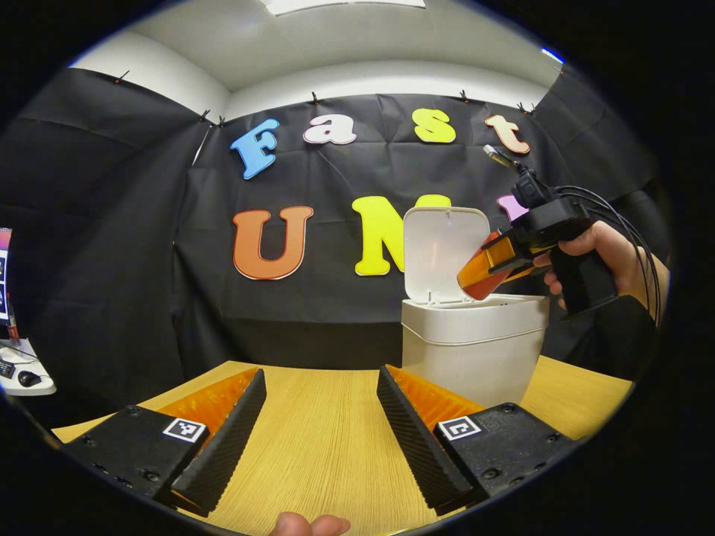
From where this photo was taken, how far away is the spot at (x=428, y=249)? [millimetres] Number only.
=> 405
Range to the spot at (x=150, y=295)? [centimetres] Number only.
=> 54.9
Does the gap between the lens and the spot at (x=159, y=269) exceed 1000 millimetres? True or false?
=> False.
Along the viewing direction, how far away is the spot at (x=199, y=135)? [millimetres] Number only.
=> 723
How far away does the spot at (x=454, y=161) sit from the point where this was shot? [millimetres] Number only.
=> 757
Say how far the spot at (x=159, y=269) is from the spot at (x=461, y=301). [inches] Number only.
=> 34.4
